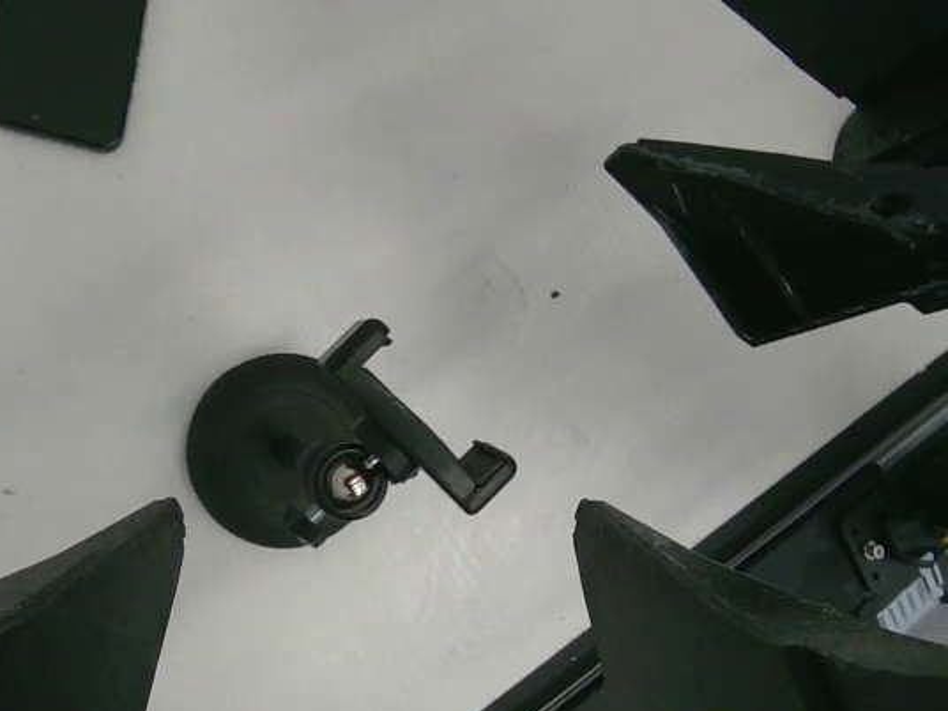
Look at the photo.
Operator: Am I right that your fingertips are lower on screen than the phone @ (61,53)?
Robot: Yes.
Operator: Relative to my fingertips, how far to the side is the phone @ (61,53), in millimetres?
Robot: Left 172 millimetres.
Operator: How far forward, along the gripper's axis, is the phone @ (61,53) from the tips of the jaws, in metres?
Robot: 0.306 metres.
